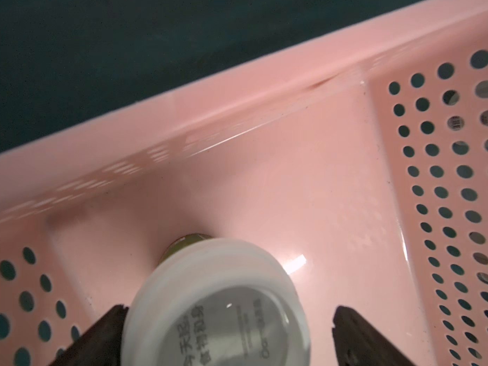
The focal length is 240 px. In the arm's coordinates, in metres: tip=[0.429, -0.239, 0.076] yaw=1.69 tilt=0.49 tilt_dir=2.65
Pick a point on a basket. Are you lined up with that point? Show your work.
Basket: at (353, 153)
Going straight down, the gripper lands at: (206, 265)
Offset right in the picture ≈ 0.109 m
Offset up in the picture ≈ 0.069 m
Picture right, in the arm's axes = (cos(yaw), sin(yaw)) = (cos(1.69), sin(1.69)) = (-0.119, 0.993)
Picture up, in the arm's axes = (-sin(yaw), cos(yaw)) = (-0.993, -0.119)
Move = offset right × picture right + offset up × picture up = 0.109 × (-0.119, 0.993) + 0.069 × (-0.993, -0.119) = (-0.081, 0.100) m
New position = tip + move = (0.429, -0.239) + (-0.081, 0.100) = (0.348, -0.139) m
Distance to move = √((-0.081)² + 0.100²) = 0.129 m
Lined up (within 0.02 m)? 0.129 ≥ 0.02, so no
